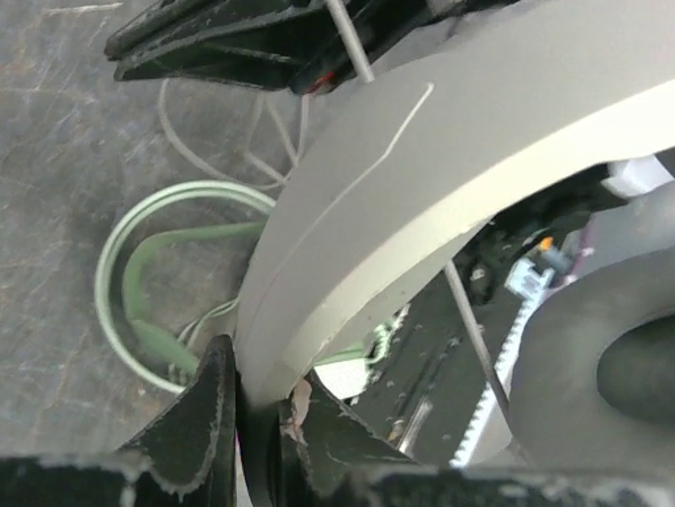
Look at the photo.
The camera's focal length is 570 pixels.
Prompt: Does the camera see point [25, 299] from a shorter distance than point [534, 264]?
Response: yes

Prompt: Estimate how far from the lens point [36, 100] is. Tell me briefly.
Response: I'd say 17.8 inches.

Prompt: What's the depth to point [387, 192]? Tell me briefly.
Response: About 3.4 inches from the camera.

